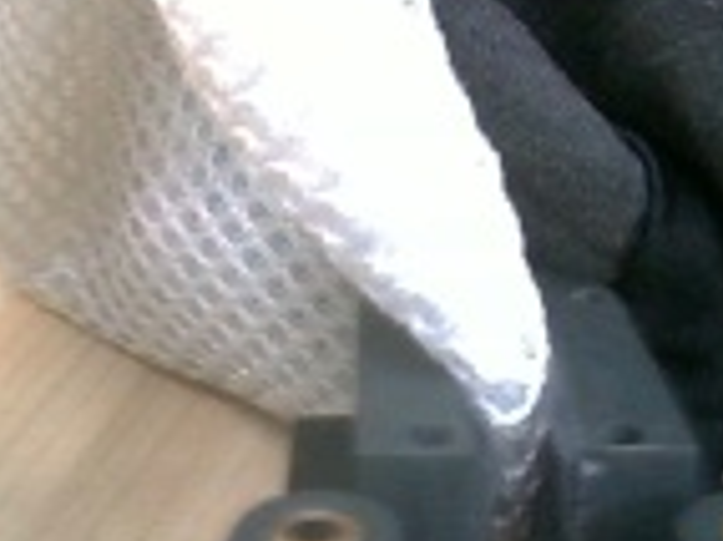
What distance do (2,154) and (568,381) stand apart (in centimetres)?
6.4

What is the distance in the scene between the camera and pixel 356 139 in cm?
8.2

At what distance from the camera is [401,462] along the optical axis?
0.251 ft

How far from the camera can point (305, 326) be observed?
0.108 m

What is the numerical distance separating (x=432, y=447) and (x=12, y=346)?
7.6 centimetres

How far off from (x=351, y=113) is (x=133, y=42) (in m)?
0.025

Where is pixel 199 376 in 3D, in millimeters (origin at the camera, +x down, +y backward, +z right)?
(13, -131, -19)

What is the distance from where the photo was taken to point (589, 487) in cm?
7.5

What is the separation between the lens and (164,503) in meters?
0.124

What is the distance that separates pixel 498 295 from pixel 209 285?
0.118 ft

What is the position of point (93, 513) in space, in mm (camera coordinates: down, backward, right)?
(29, -130, -32)

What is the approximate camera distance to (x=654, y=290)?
0.108m

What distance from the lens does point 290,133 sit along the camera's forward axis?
82 millimetres

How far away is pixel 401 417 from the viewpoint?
3.19 inches

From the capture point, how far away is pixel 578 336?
0.093 meters

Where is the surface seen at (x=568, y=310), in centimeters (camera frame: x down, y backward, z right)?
(0.4, -9.8, 1.9)

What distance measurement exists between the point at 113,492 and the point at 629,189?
7.1 centimetres
